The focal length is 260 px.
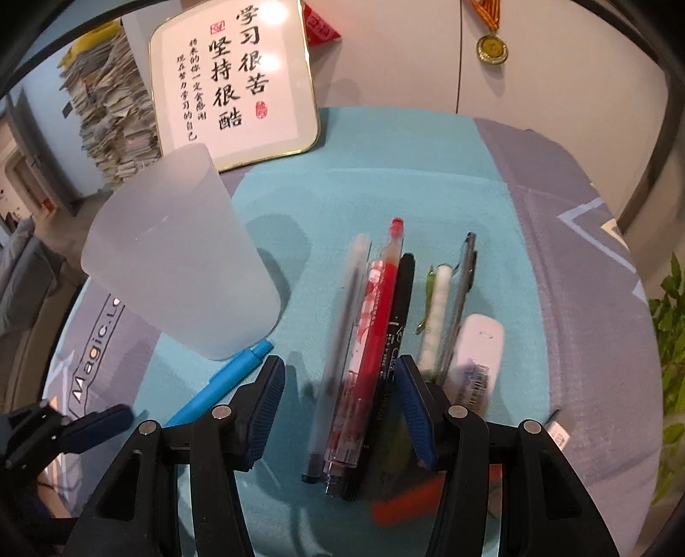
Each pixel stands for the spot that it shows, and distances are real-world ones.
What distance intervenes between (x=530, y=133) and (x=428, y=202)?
0.930 feet

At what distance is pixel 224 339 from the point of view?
0.126 meters

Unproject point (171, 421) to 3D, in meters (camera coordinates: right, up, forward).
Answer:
(-0.095, -0.072, 0.112)

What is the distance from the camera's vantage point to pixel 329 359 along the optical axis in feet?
0.441

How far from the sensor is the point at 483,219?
6.82 inches

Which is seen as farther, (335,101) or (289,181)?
(335,101)

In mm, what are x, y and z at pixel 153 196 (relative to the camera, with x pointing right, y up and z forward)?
(-93, 48, 100)

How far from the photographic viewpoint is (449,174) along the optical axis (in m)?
0.205

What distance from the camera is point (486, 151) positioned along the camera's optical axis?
0.740 ft

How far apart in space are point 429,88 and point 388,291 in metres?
0.498

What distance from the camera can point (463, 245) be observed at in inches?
6.34

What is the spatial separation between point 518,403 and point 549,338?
4.7cm

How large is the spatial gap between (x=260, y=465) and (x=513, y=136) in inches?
16.76

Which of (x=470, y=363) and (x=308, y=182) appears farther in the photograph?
(x=308, y=182)

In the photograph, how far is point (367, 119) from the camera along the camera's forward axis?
0.285 m

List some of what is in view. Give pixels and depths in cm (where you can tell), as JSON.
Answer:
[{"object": "white highlighter", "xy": [475, 356], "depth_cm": 10.8}, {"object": "framed calligraphy sign", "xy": [236, 82], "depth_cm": 19.5}, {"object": "green plant", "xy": [668, 309]}, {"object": "black pen", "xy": [396, 326], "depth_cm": 12.9}, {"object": "red pen", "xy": [377, 317], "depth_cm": 13.0}, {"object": "white-green pen", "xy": [435, 313], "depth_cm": 13.3}]

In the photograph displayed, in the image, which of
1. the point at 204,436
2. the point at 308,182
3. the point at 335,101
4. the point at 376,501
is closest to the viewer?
the point at 204,436

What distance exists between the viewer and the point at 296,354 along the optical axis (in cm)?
13.8
